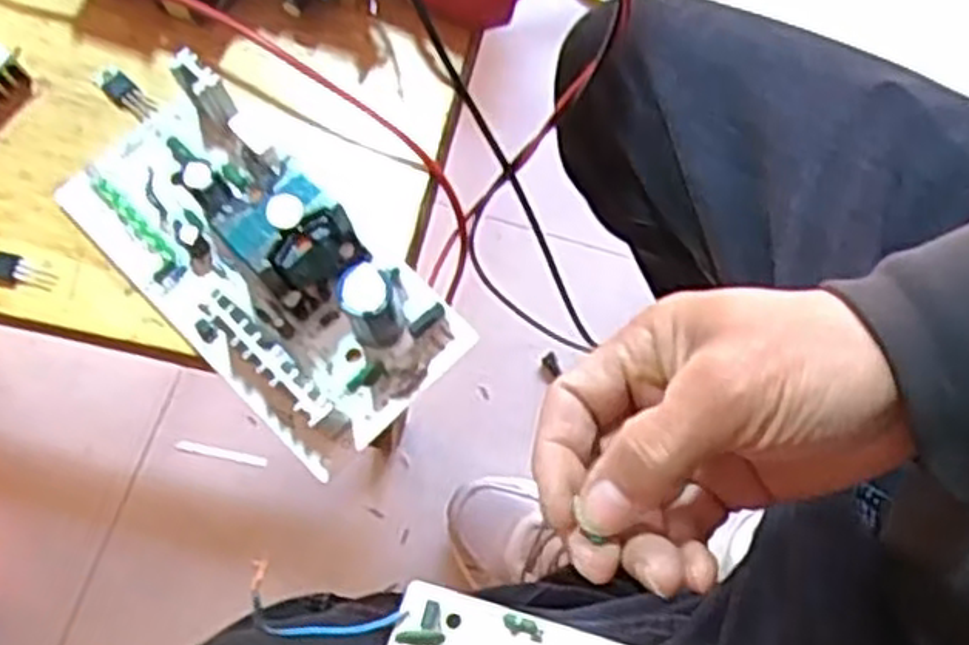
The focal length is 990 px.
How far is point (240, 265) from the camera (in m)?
0.309
